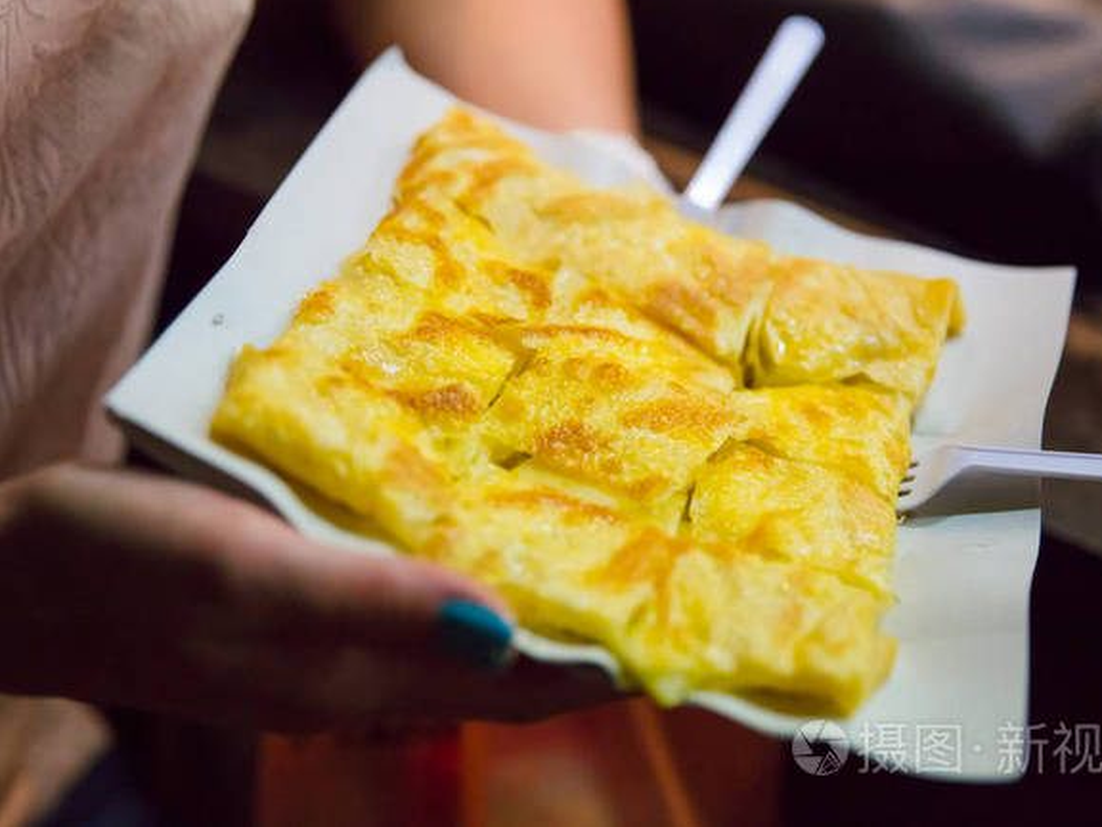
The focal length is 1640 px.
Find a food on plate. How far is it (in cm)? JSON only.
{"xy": [613, 420], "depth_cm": 41.6}
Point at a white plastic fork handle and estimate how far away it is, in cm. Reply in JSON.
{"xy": [754, 110], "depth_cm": 54.3}
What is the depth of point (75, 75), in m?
0.451
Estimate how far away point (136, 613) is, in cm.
38.9
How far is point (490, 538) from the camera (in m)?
0.386
